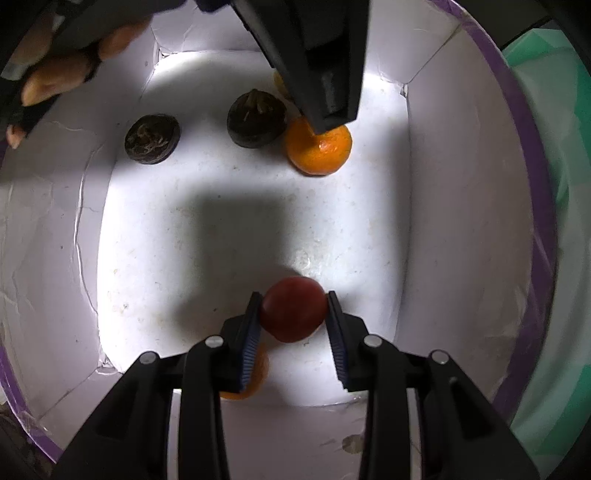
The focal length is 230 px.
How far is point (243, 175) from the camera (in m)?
0.131
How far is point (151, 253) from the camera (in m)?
0.124
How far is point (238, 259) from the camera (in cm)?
13.2
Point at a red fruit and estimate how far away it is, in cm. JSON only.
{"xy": [294, 307], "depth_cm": 10.2}
